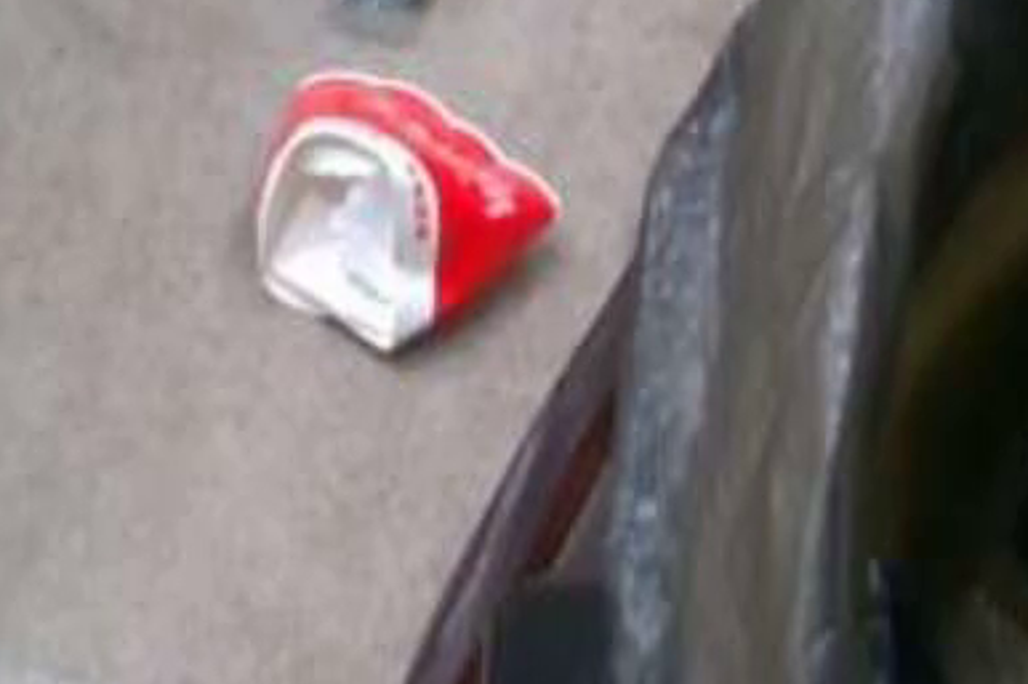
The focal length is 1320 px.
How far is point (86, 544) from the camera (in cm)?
56.9
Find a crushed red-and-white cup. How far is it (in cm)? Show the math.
Position in the image: (398, 211)
Opposite edges: (271, 155), (502, 270)
Span in pixels = sqrt((502 - 271)**2 + (270 - 155)**2) = 258 px
Actual span ~ 12.1 cm
Depth = focal length * actual span / span in pixels = 1320 * 12.1 / 258 = 61.9 cm
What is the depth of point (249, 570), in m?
0.581
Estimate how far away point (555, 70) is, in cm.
80.7
